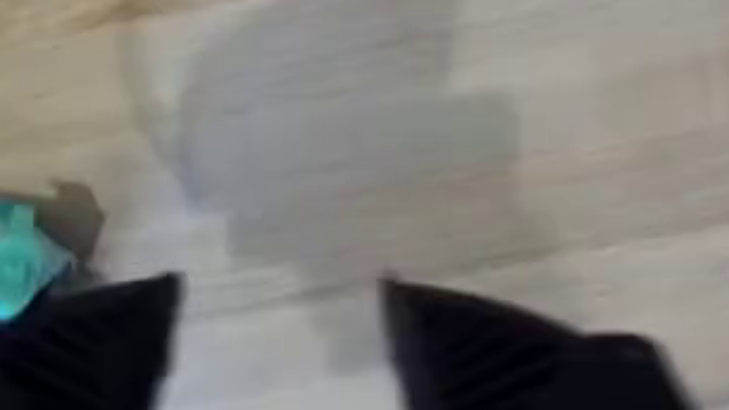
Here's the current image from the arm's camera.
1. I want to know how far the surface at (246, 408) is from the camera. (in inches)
15.8
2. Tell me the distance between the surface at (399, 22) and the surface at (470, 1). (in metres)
0.031
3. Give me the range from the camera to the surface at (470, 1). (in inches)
14.7
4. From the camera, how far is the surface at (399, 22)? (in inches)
14.6
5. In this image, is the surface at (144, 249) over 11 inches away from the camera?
Yes.
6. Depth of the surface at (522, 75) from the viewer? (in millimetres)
382
